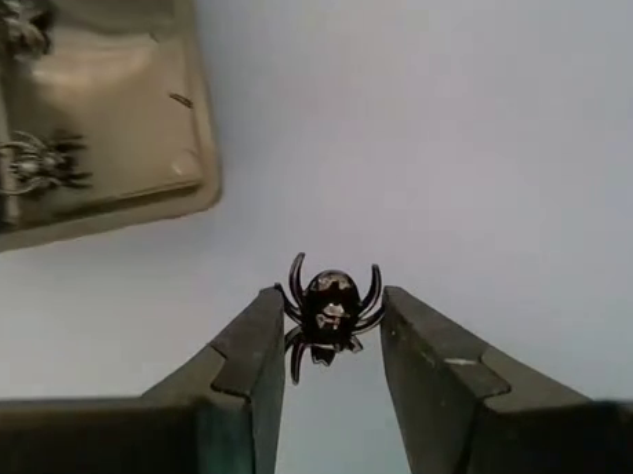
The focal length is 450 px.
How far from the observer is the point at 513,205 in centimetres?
16.4

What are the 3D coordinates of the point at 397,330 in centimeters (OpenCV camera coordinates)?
(1.7, 1.9, 9.4)

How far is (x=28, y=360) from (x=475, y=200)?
0.610ft

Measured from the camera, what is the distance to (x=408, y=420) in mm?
91

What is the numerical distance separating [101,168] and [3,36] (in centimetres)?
6.7

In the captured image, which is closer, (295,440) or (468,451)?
(468,451)

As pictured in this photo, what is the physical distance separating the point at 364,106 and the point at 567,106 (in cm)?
7.1

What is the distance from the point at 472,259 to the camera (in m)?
0.17

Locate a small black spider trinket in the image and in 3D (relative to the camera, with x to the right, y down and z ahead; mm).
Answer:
(328, 307), at (3, 17, 108)

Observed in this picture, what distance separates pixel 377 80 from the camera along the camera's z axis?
6.54 inches

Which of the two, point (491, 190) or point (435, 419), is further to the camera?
point (491, 190)

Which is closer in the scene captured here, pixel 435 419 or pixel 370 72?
pixel 435 419

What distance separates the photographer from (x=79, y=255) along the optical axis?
174 millimetres

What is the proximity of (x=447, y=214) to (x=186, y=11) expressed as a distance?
123 mm

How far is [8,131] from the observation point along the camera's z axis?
17.1 centimetres

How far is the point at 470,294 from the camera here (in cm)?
16.6

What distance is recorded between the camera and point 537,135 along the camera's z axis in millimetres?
163

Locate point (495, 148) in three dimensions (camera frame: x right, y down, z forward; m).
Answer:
(0.064, -0.032, 0.164)
